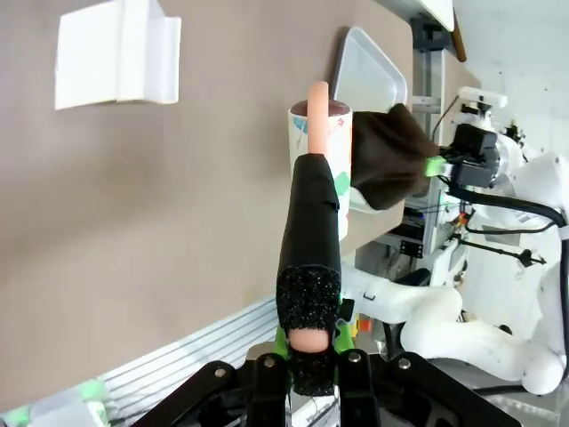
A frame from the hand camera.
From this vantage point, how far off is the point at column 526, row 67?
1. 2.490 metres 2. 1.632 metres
1. 2.490 metres
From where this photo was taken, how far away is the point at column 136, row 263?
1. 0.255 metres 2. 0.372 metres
2. 0.372 metres
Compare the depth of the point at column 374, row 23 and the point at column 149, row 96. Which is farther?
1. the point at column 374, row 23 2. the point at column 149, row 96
1. the point at column 374, row 23
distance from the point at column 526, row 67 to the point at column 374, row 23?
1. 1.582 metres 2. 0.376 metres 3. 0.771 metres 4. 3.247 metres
4. 3.247 metres
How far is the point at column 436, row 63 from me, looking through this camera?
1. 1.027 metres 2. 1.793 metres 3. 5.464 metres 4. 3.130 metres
4. 3.130 metres
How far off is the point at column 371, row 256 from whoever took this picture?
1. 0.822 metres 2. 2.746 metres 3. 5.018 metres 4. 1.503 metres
2. 2.746 metres
